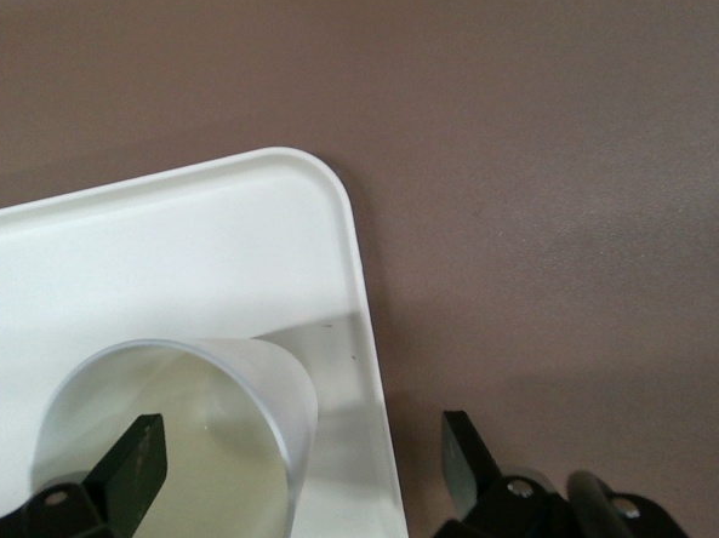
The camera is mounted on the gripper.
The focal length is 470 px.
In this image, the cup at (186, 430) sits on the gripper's left.
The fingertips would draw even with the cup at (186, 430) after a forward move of 0.030 meters.
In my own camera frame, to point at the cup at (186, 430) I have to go down.
